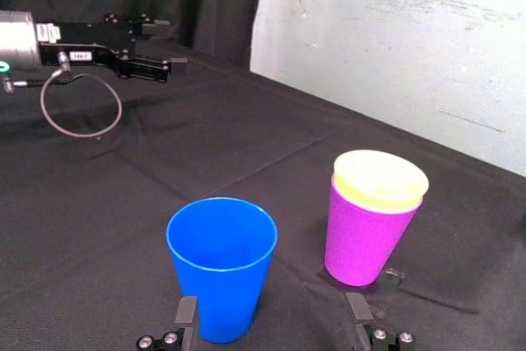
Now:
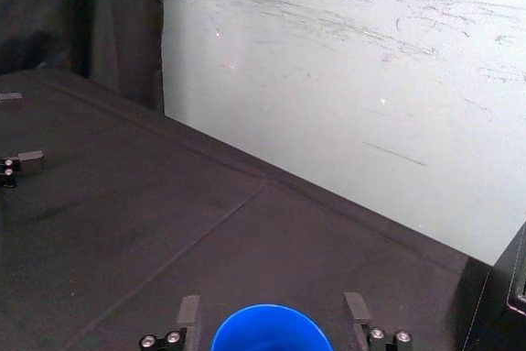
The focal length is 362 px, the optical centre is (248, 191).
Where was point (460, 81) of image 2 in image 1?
out of view
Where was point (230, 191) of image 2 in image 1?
[321, 125]
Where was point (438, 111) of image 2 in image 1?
[521, 75]
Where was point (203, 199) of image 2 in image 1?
[297, 128]
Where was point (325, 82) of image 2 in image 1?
[405, 54]
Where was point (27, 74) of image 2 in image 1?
[143, 43]
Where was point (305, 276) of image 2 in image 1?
hidden
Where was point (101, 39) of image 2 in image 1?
[203, 17]
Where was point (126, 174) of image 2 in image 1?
[231, 108]
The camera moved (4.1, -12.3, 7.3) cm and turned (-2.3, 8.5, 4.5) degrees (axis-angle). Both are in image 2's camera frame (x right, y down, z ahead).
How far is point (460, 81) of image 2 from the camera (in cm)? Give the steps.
In image 1: out of view, so can't triangulate
Depth ≈ 54.7 cm
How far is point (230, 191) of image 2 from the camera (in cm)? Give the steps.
In image 1: (321, 125)
Lens distortion: small
Without the rotation = (321, 125) rotated by (2.3, -8.5, -4.5) degrees = (261, 108)
Parallax in y = 108 - 191 = -83 px
Pixels from centre = 108 - 191 = -83 px
Depth = (focal length * move down - pixels from centre * move ahead) / parallax = (362 * (-12.3) - (-83) * 7.3) / (-83) = (-4452.6 - (-605.9)) / (-83) = -3846.7 / (-83) = 46.3 cm
